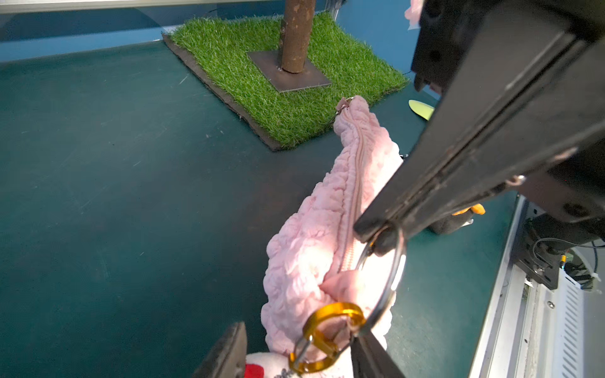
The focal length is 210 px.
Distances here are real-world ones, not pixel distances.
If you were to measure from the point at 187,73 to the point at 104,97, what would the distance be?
0.125 meters

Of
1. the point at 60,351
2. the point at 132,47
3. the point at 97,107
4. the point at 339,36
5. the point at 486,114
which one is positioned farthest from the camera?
the point at 339,36

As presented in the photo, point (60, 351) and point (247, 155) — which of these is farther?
point (247, 155)

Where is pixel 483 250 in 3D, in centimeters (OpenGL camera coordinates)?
(29.0, -7.1, -33.2)

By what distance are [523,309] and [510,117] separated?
0.384 meters

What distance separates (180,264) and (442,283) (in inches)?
12.84

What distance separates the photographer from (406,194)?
77 mm

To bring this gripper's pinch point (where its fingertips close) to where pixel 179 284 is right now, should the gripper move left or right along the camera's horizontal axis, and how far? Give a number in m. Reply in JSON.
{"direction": "left", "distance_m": 0.119}

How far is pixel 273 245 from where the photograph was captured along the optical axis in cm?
13.9

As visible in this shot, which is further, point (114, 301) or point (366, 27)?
point (366, 27)

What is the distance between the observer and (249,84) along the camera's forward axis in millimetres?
378

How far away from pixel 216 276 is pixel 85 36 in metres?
0.422

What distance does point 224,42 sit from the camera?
427 millimetres

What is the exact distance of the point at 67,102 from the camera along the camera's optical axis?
0.914 ft

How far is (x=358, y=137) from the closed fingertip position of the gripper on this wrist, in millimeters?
120

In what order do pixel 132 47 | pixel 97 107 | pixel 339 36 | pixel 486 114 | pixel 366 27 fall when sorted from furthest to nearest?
pixel 366 27 → pixel 339 36 → pixel 132 47 → pixel 97 107 → pixel 486 114

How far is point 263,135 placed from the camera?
0.333m

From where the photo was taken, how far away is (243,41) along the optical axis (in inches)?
17.61

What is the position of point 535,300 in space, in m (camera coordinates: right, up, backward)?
(0.350, -0.135, -0.311)

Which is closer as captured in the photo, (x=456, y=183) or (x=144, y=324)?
(x=456, y=183)

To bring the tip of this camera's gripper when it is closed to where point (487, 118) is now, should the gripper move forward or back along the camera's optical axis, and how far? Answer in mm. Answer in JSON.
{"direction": "back", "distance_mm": 30}

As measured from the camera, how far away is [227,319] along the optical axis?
0.206 m

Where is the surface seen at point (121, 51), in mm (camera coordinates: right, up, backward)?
(-295, 235, -351)

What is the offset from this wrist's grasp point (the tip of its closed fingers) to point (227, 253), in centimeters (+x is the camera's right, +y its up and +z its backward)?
(-7.9, -0.3, -14.0)

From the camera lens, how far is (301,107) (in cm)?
38.3

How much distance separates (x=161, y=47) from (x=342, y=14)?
52.7cm

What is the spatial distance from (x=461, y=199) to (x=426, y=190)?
0.011 meters
